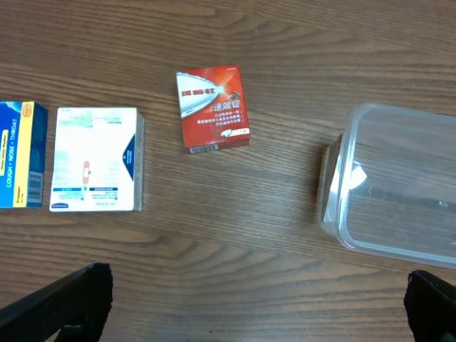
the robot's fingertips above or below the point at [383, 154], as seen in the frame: below
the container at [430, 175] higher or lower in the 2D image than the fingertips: higher
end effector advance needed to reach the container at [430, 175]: 26.6 centimeters
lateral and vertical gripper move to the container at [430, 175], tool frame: right: 21.2 centimeters, down: 9.6 centimeters
